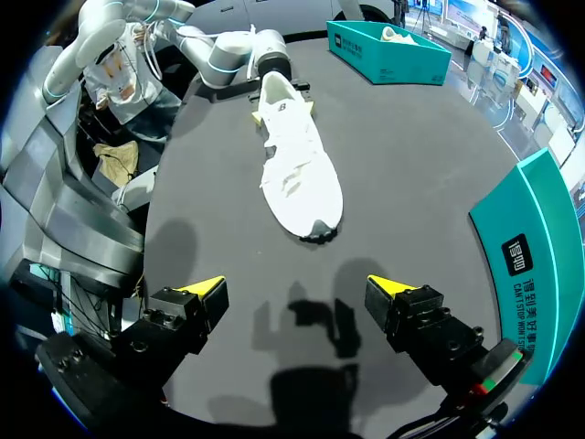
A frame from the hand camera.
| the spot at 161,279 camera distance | 10.6 inches. |
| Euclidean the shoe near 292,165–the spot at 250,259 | 5.7 inches. |
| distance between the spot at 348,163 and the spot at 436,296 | 10.9 inches. |
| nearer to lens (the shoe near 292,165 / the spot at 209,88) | The shoe near 292,165. |
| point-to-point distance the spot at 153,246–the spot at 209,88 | 23.2 inches. |
